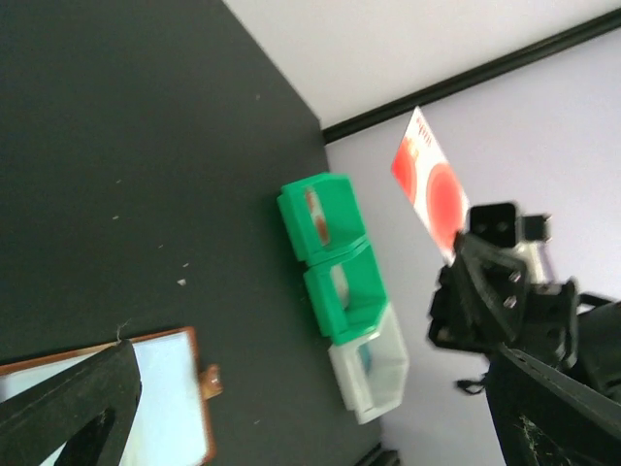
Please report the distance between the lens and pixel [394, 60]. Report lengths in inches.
Approximately 31.1in.
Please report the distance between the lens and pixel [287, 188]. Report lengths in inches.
Approximately 20.9in.
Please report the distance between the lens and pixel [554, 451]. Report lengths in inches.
Approximately 3.0in.
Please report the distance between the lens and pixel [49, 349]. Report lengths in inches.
Approximately 8.6in.
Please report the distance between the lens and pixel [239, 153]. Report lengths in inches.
Approximately 19.5in.
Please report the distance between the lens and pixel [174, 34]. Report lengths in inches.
Approximately 17.1in.
